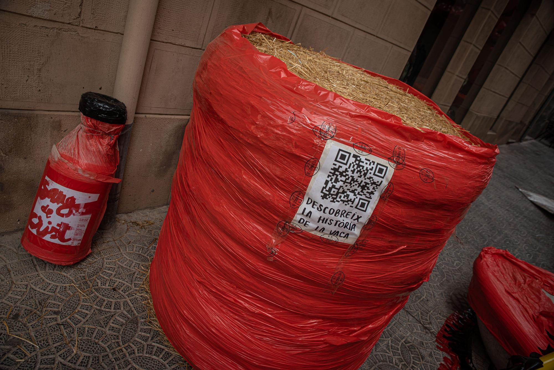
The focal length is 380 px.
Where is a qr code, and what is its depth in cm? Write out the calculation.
Location: (353, 180)
Edges: (321, 191), (388, 168)
Size in pixels = √((388 − 321)² + (191 − 168)²) = 71 px
Real size ≈ 21.2 cm
Depth = focal length × real size / size in pixels = 380 × 21.2 / 71 = 113.5 cm
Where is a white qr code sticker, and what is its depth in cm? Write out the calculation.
Location: (342, 192)
Edges: (317, 234), (369, 150)
Size in pixels = √((369 − 317)² + (234 − 150)²) = 99 px
Real size ≈ 29.9 cm
Depth = focal length × real size / size in pixels = 380 × 29.9 / 99 = 114.8 cm
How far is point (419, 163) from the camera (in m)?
1.164
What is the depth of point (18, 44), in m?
1.407
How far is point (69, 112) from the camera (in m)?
1.629
